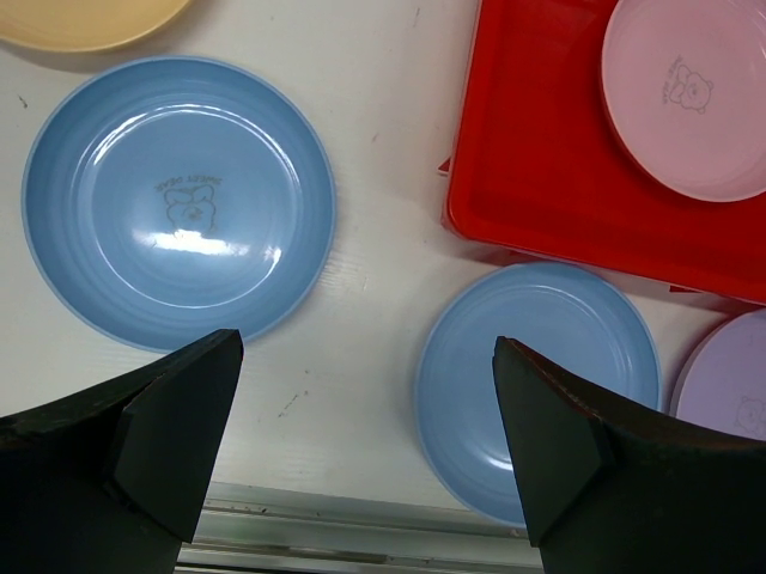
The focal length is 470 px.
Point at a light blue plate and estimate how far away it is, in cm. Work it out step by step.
Pixel: (180, 197)
Opposite edges: (25, 223), (332, 180)
Size in pixels = √((332 - 25)² + (223 - 180)²) = 310 px
Physical size ≈ 19.8 cm
Depth = focal length · physical size / size in pixels = 470 · 19.8 / 310 = 30.0 cm
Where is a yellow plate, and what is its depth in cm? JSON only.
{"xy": [41, 24], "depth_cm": 31.1}
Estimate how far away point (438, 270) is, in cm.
36.2
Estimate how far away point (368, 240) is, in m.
0.353
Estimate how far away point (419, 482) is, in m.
0.359
